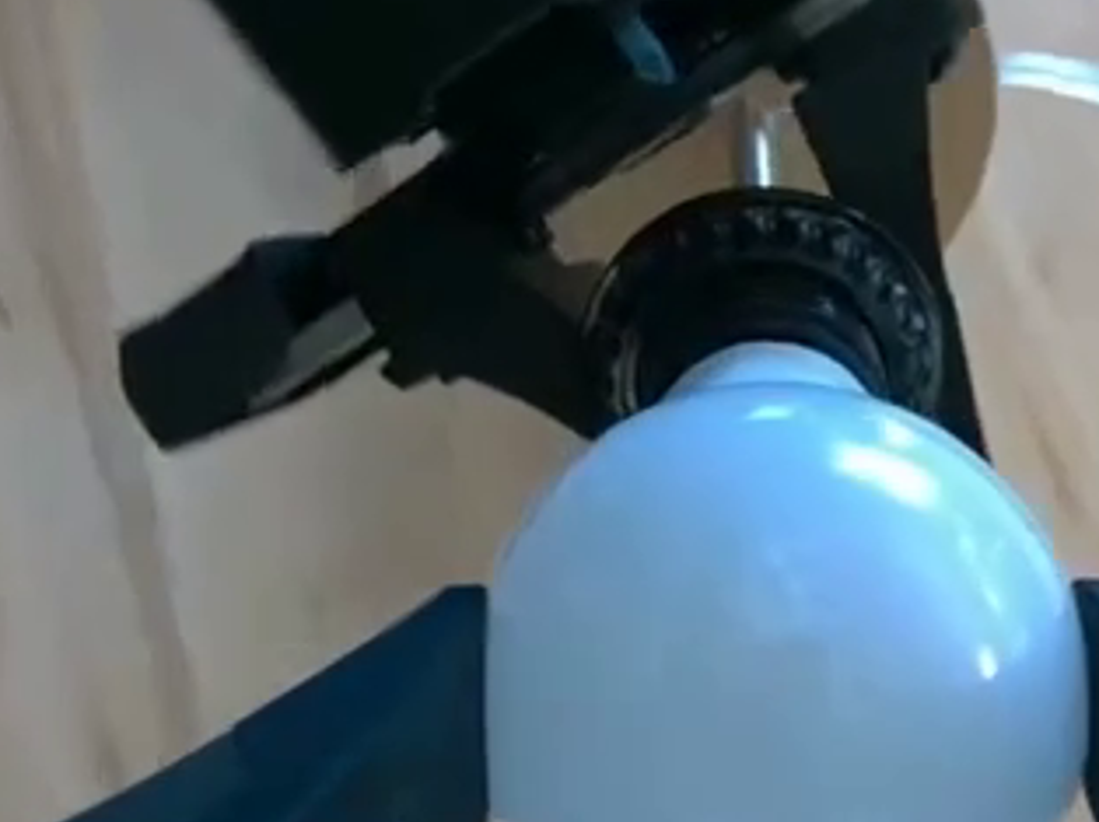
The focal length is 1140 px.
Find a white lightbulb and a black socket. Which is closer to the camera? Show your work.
White lightbulb: pixel (789, 680), depth: about 9.2 cm
Black socket: pixel (656, 295), depth: about 17.1 cm
Depths: 9.2 < 17.1
Closer to the camera: white lightbulb
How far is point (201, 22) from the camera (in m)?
0.37
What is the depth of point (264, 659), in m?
0.32
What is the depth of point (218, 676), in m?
0.32
